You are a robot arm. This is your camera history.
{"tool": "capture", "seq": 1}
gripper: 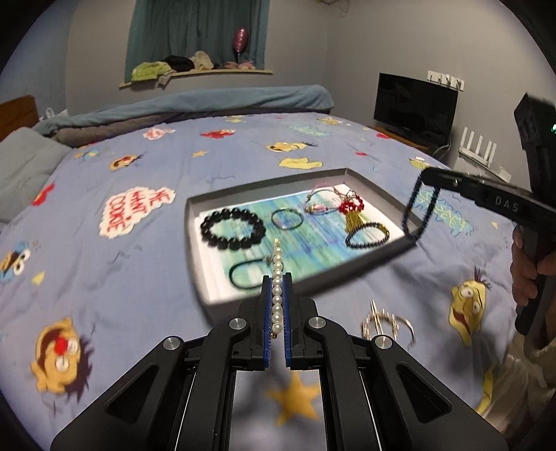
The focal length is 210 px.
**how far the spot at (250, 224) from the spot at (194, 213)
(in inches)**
3.5

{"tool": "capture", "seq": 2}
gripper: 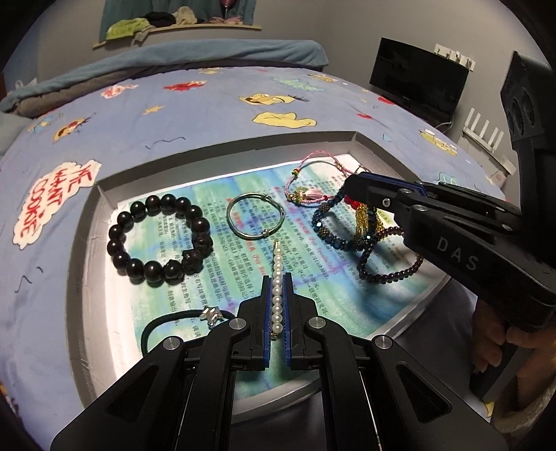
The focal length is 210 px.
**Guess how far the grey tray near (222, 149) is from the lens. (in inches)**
7.2

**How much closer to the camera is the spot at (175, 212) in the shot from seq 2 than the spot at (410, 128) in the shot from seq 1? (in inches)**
43.2

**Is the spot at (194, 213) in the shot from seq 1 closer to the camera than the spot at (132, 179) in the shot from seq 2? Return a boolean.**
False

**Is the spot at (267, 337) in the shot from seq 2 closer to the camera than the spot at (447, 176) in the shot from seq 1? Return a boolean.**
True

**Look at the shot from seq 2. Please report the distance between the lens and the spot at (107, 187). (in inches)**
5.7

